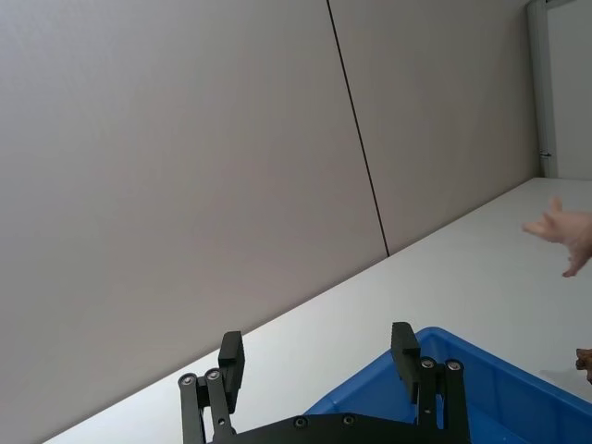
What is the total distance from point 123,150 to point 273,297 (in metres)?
0.29

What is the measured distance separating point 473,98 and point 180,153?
53.1cm

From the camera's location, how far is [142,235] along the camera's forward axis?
46.2cm

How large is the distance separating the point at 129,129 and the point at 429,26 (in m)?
0.50

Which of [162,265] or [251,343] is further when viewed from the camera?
[251,343]

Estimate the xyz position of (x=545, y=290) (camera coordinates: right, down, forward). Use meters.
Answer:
(0.312, 0.094, 0.454)

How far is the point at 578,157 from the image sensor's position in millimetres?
680

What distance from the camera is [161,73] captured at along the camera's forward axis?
1.465 feet

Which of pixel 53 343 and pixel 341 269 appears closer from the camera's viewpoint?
pixel 53 343

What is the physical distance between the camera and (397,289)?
1.803 feet

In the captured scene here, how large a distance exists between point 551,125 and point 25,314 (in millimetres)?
902

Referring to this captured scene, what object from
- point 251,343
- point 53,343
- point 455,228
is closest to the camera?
point 53,343

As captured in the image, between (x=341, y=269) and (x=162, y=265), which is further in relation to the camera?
(x=341, y=269)

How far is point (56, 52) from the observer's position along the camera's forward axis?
39.7 centimetres

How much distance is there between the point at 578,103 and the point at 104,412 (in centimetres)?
89.5

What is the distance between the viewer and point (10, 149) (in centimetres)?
38.9

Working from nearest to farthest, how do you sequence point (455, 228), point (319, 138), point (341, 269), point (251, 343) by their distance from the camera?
1. point (251, 343)
2. point (319, 138)
3. point (341, 269)
4. point (455, 228)

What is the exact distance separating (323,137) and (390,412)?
0.38 meters

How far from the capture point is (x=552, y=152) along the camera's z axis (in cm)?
71.6

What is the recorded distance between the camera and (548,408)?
0.839ft

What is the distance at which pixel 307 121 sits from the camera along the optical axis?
54.4 cm

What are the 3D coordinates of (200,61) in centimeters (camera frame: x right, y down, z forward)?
(-12.5, -19.8, 46.5)

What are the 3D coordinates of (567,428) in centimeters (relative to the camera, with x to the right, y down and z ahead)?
(18.5, 14.6, 24.9)
